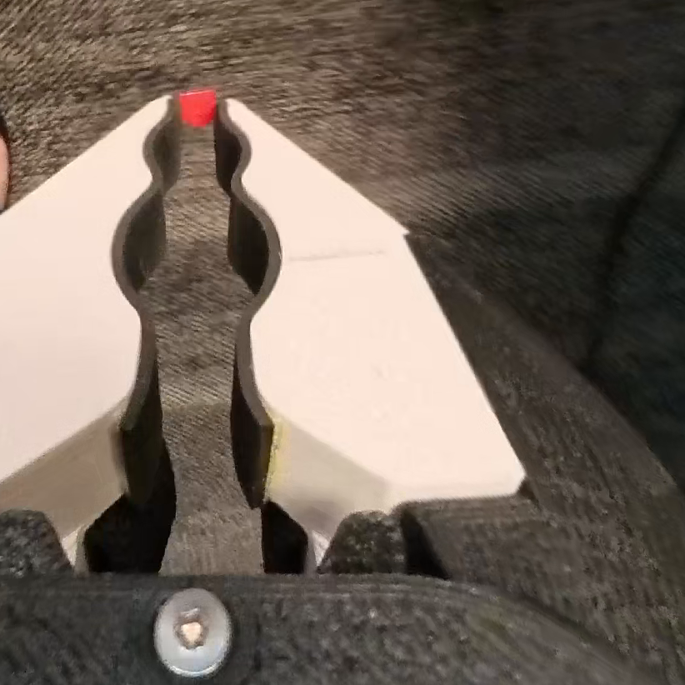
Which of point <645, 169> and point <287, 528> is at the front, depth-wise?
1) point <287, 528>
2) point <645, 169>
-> 1) point <287, 528>
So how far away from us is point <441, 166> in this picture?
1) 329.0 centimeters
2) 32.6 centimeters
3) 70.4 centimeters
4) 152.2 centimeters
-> 3) 70.4 centimeters
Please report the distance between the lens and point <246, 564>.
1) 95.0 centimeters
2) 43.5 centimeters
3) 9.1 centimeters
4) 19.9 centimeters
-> 1) 95.0 centimeters
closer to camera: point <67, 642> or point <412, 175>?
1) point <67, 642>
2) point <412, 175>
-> 1) point <67, 642>
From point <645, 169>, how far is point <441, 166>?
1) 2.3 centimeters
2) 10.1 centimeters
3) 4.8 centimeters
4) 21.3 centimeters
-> 4) 21.3 centimeters
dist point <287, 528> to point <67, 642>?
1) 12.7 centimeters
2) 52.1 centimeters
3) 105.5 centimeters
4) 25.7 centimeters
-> 2) 52.1 centimeters
